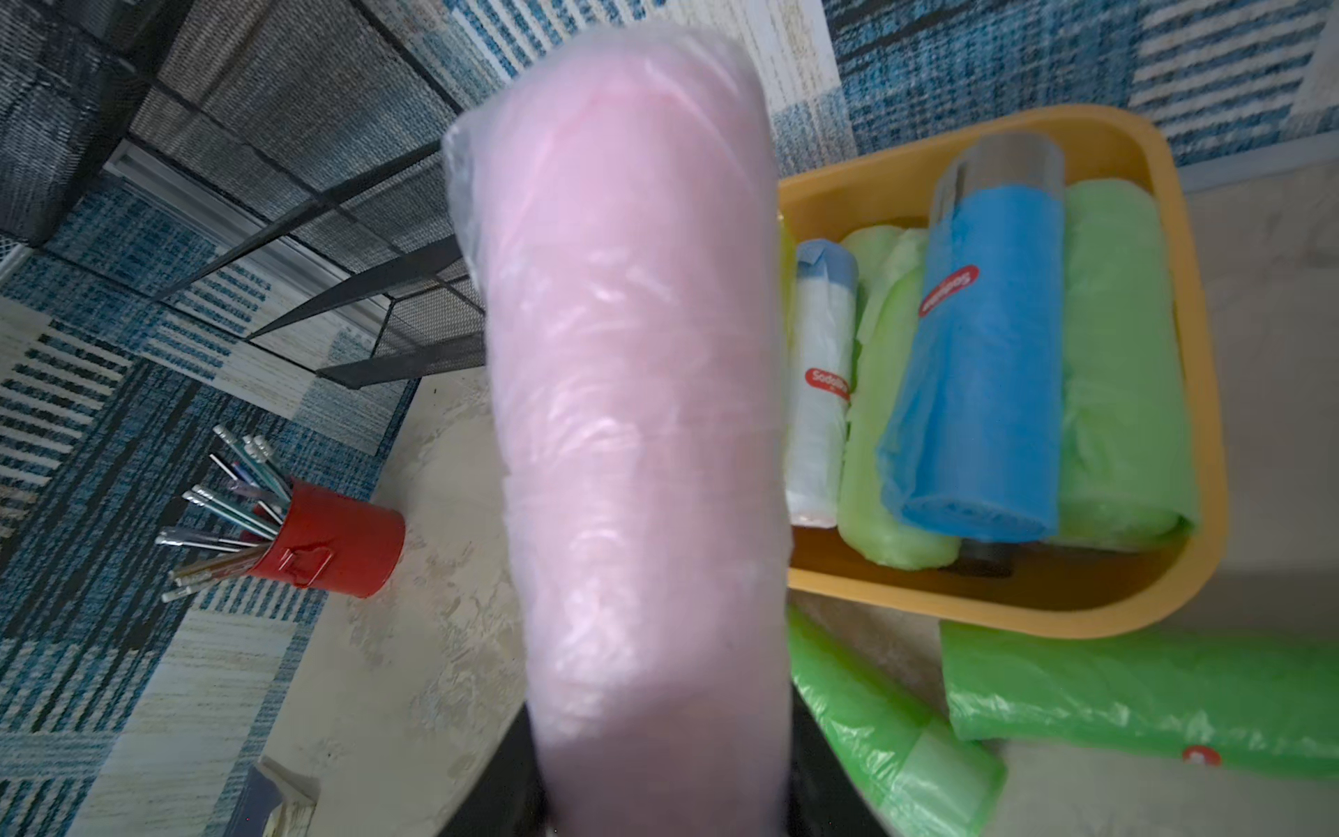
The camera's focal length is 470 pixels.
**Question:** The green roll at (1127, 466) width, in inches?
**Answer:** 1.6 in

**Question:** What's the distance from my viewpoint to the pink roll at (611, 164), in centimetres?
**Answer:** 5.7 cm

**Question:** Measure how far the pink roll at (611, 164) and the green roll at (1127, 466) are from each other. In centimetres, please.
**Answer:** 18.9 cm

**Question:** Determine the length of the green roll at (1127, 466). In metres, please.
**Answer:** 0.141 m

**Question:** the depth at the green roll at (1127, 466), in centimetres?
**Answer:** 15.2 cm

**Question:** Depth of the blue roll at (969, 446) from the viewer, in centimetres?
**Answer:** 15.5 cm

